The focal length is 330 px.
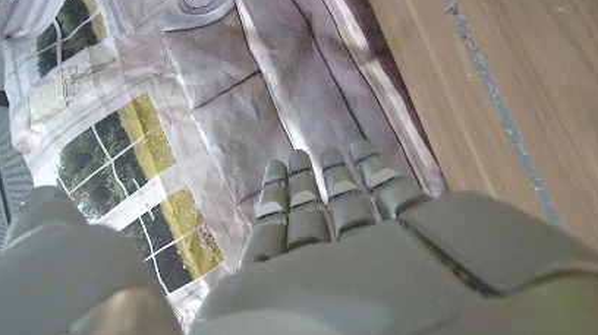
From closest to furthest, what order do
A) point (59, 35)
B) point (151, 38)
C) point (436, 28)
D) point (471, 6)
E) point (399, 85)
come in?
point (471, 6) → point (436, 28) → point (399, 85) → point (151, 38) → point (59, 35)

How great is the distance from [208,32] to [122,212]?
0.377 m

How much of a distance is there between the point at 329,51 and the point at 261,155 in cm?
21.9

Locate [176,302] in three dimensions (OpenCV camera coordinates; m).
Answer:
(-0.230, 0.232, 0.589)

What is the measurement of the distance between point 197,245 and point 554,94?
0.527 m

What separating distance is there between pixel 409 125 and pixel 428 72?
0.161m

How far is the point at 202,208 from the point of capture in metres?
0.583

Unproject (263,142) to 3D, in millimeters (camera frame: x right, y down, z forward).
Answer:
(-71, -44, 619)

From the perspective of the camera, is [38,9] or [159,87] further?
[38,9]

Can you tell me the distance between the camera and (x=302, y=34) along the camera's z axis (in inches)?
24.79

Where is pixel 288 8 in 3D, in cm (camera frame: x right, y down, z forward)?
(-2.4, -28.3, 63.1)

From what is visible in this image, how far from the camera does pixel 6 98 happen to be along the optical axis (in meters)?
1.408

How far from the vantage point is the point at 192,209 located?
0.578 m

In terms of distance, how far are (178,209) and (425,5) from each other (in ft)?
1.557

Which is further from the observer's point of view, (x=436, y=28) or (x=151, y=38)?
(x=151, y=38)

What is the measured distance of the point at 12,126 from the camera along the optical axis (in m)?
0.688

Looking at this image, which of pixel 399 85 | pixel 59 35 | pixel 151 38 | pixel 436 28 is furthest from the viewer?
pixel 59 35

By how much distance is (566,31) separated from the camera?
0.187 meters

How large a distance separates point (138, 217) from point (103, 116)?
197 mm

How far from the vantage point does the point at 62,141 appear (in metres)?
0.615

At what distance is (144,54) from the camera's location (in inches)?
25.46

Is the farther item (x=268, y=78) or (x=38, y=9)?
(x=38, y=9)

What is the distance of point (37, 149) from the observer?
2.107 ft
